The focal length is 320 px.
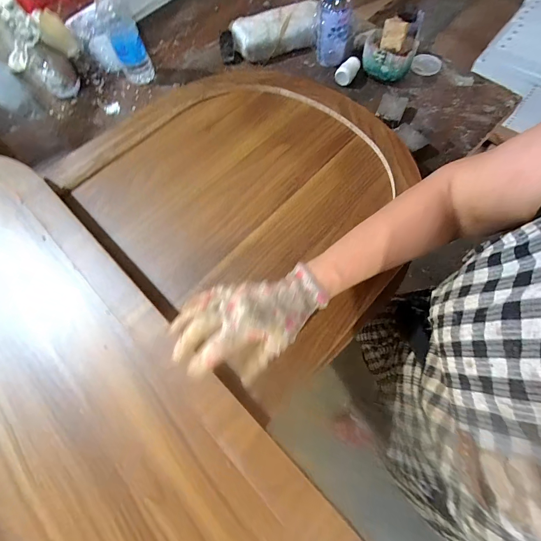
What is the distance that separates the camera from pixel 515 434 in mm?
210

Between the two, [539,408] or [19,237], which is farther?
[19,237]

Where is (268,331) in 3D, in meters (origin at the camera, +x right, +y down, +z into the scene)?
(-0.002, 0.063, 0.342)

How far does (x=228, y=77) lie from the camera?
600 mm

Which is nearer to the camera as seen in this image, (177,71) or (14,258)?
(14,258)

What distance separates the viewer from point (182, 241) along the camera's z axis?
507 mm

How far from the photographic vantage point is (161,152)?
566mm

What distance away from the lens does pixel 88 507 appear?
0.354m

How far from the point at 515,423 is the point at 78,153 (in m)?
0.724

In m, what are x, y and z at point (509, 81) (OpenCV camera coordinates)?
(0.944, -0.750, 1.200)

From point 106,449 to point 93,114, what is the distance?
699 millimetres

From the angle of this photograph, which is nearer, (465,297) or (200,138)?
(465,297)

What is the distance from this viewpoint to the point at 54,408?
39.4cm

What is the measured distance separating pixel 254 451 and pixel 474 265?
284mm

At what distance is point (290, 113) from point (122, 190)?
0.331 metres

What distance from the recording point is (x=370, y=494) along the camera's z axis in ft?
3.635

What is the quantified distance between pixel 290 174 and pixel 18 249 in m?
0.424

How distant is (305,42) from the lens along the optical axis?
0.726 m

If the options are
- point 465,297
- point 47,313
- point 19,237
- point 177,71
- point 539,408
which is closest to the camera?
point 539,408

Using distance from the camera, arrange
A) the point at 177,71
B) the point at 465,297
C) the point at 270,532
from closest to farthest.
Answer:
the point at 465,297 → the point at 270,532 → the point at 177,71

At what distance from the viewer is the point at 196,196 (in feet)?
1.745

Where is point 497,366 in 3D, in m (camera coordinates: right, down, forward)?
(0.155, 0.065, 0.219)

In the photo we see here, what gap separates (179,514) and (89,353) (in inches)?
8.23
